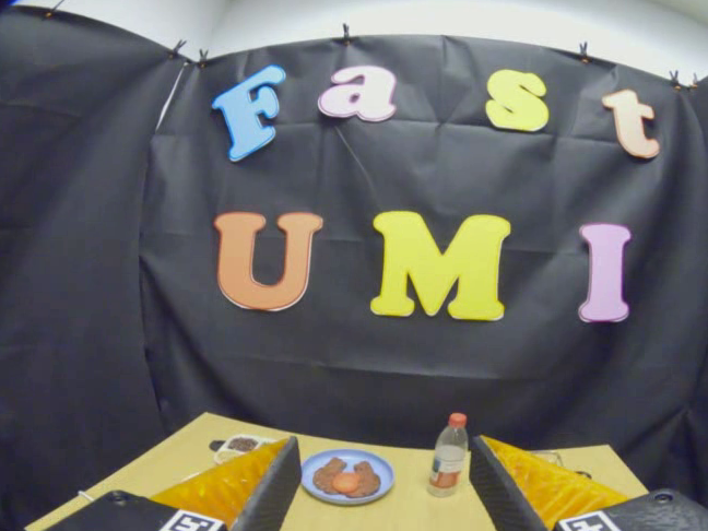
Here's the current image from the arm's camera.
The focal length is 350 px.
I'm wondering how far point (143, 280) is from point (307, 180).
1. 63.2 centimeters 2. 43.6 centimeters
1
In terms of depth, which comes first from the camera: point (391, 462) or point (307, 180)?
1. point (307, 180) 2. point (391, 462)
2
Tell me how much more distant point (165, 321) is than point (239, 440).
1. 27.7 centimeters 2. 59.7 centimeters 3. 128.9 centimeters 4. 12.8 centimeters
1
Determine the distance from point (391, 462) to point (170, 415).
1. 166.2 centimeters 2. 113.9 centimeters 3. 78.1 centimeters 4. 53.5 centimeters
3
